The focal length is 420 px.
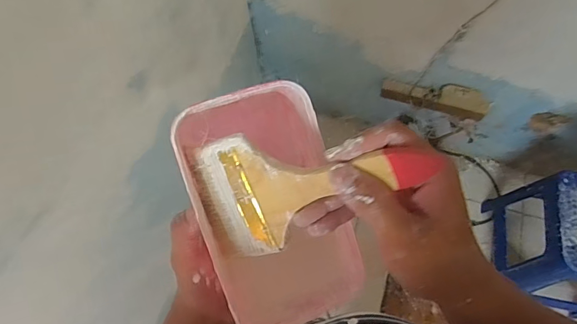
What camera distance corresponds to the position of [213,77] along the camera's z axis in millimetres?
1138

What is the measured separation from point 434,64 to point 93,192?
91.6 centimetres

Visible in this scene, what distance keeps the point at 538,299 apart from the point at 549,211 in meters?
0.313

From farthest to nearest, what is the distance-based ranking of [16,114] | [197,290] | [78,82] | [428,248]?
1. [78,82]
2. [16,114]
3. [197,290]
4. [428,248]

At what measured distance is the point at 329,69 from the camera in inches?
52.94

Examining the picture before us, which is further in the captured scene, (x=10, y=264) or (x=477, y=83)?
(x=477, y=83)

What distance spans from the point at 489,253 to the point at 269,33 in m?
1.073

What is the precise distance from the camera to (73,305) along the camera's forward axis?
2.692ft

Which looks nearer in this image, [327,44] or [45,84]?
[45,84]

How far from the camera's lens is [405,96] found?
131.4 centimetres

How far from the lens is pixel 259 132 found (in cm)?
39.0

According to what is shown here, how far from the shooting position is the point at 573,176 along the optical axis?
3.577 ft

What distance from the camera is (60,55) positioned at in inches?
24.03

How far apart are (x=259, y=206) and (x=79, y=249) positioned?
0.609 m

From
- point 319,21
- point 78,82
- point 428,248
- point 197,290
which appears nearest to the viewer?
point 428,248

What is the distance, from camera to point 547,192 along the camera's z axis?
111.4 cm

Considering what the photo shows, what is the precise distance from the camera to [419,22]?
1061mm

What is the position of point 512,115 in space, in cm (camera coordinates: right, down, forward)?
(74.6, -15.7, 130.3)

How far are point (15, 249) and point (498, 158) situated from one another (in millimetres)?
1485

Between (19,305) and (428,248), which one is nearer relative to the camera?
(428,248)

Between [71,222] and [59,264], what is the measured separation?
7.9 cm

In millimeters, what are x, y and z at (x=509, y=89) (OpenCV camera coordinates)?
(675, -222, 1191)

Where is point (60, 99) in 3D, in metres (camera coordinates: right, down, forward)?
(-0.327, -0.095, 0.635)
